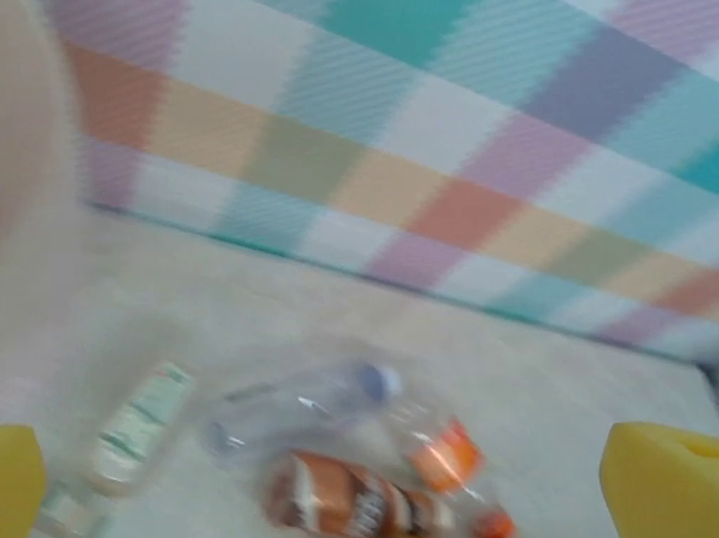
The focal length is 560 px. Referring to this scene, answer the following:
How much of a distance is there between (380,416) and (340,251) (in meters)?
0.176

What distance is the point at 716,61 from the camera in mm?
420

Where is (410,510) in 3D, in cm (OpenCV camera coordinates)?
(4.1, 19.7, 46.9)

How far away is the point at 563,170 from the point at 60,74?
0.430 meters

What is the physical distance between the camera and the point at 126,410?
380 millimetres

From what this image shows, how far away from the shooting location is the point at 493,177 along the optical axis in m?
0.516

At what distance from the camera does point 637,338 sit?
31.47 inches

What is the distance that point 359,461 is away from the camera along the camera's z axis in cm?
51.1

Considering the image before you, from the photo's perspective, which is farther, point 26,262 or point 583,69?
point 583,69

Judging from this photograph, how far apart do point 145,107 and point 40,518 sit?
12.09 inches

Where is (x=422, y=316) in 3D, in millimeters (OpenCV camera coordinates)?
(69, 53, 639)

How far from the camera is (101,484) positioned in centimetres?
40.3

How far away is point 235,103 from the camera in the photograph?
0.432 meters

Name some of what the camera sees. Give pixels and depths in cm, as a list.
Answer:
- brown-labelled bottle (353, 504): 42.9 cm

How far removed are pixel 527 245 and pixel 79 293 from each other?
44.4 centimetres

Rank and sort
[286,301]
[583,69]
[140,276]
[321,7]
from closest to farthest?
[321,7], [583,69], [140,276], [286,301]

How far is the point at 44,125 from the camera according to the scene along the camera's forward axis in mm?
205

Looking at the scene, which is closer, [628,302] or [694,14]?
[694,14]
